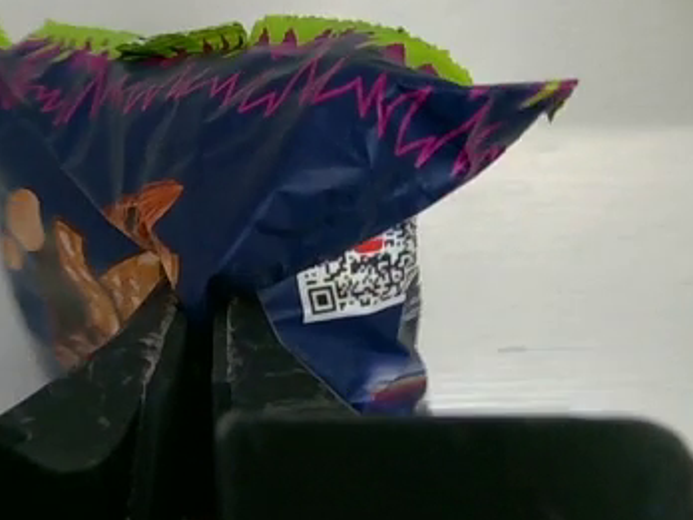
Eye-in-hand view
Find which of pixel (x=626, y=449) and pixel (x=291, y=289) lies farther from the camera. pixel (x=291, y=289)
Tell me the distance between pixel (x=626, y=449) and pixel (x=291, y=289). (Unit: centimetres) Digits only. 10.3
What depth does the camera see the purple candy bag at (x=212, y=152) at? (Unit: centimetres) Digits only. 13.4
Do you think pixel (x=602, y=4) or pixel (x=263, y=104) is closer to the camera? pixel (x=263, y=104)
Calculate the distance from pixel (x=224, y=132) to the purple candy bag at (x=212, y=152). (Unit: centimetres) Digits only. 0.4
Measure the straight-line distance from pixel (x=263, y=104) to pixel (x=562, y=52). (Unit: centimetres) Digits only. 21.8
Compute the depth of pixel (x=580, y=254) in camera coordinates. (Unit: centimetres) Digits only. 32.3
